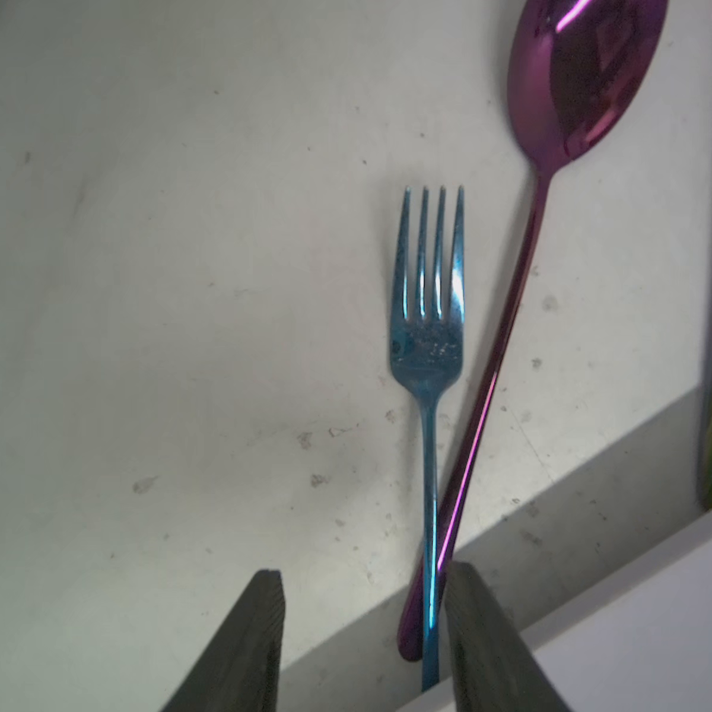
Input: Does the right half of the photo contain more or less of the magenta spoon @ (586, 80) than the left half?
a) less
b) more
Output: b
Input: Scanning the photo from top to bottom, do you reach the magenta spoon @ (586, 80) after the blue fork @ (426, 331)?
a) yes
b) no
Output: b
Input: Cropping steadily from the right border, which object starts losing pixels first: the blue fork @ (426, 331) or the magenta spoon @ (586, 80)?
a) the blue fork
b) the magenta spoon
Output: b
